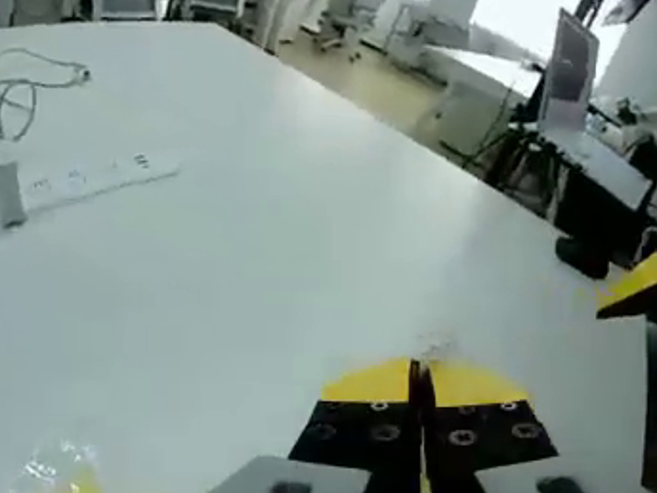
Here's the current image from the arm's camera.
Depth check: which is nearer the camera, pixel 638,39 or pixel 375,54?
Pixel 638,39
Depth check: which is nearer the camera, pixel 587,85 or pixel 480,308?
Pixel 480,308
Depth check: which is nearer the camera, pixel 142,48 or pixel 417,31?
Pixel 142,48
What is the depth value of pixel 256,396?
About 27.0 cm
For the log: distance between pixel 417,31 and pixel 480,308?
About 462.0 cm
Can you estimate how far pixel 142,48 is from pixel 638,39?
About 452.5 cm
